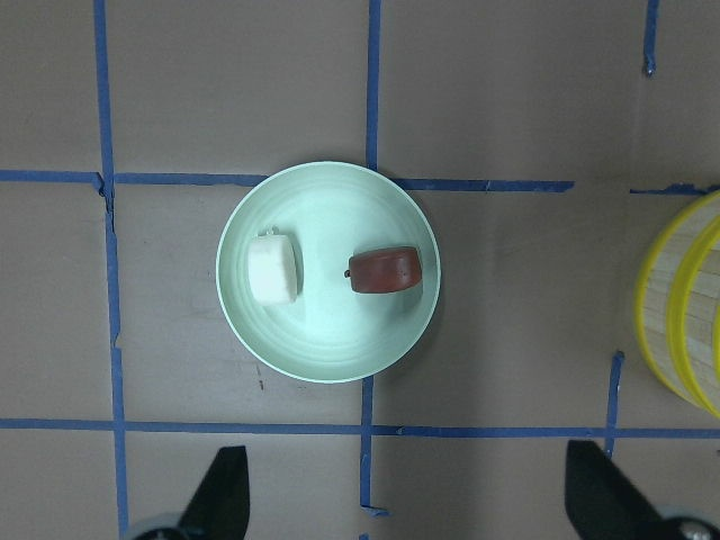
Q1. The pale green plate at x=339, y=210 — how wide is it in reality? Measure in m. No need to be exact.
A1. It's about 0.20 m across.

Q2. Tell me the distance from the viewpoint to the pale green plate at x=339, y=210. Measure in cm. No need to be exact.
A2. The pale green plate at x=339, y=210 sits about 47 cm away.

